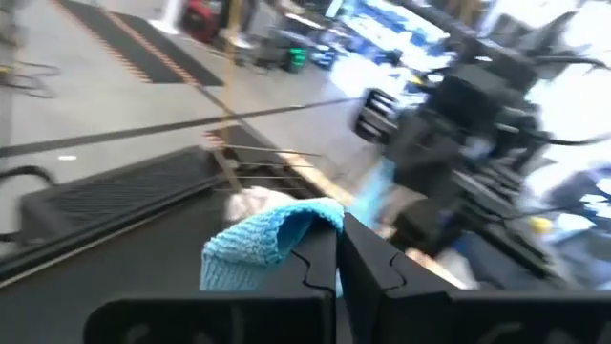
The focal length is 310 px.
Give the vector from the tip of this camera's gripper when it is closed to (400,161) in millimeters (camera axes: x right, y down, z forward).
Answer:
(71, -30, 163)

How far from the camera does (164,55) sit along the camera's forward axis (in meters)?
2.99

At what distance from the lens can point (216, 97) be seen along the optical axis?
2.85 meters

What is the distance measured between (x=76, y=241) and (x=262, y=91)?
131.84 inches

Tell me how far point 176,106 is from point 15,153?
1123 millimetres

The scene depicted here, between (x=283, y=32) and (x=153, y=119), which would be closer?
(x=153, y=119)

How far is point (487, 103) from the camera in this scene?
0.929ft

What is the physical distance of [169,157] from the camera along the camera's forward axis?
1.01m

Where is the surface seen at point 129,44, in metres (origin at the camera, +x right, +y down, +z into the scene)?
(-1.645, -1.201, 2.820)

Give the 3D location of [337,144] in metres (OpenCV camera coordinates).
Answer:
(0.324, -0.331, 3.404)

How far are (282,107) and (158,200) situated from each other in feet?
10.03

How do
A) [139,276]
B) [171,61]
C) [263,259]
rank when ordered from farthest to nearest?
[171,61] → [139,276] → [263,259]

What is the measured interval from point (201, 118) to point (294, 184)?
76.83 inches

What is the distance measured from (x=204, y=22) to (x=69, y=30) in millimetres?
1516

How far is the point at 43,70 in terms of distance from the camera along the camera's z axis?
1946mm

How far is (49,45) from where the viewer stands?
86.18 inches

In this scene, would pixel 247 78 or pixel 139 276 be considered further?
pixel 247 78

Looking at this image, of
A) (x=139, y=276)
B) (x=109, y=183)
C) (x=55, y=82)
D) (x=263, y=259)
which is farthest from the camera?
(x=55, y=82)

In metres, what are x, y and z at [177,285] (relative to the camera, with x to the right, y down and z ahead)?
(-0.177, 0.149, 0.416)

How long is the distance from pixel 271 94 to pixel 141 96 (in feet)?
5.30

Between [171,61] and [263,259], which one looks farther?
[171,61]

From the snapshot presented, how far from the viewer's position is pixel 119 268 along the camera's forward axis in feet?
1.29

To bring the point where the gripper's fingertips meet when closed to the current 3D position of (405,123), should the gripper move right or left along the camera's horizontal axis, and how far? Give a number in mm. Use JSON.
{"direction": "right", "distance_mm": 84}

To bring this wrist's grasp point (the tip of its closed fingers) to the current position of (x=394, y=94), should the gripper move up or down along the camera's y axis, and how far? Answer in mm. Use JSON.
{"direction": "up", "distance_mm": 108}

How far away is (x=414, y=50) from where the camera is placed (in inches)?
183.17

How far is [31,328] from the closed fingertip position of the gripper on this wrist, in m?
0.37

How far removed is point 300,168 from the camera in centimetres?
79.5
